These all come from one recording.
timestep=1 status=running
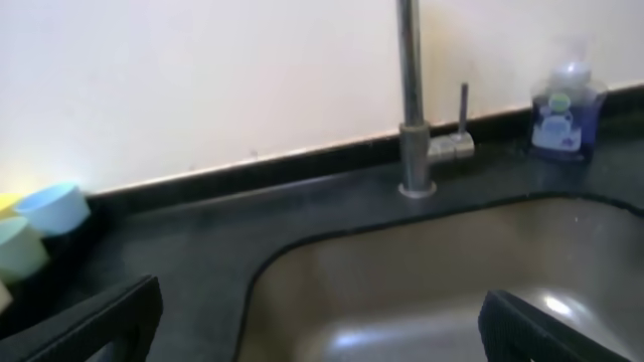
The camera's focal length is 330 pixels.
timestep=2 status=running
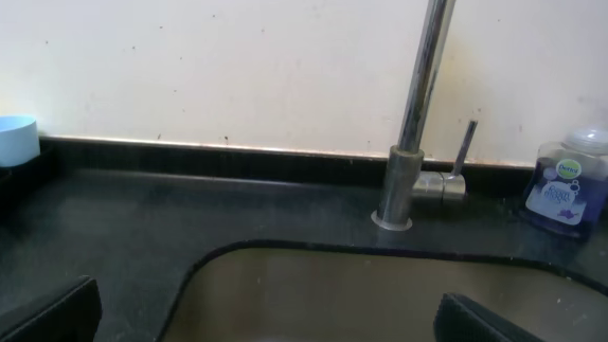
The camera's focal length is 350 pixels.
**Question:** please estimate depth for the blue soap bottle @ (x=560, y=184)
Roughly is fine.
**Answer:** 37 centimetres

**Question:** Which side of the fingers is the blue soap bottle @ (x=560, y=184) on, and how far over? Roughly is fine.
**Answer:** 30 centimetres to the right

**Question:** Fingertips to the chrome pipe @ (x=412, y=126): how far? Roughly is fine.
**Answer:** 30 centimetres

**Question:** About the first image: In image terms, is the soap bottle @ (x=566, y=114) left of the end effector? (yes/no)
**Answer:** no

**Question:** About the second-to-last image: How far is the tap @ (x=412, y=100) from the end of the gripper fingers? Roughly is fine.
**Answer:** 31 centimetres

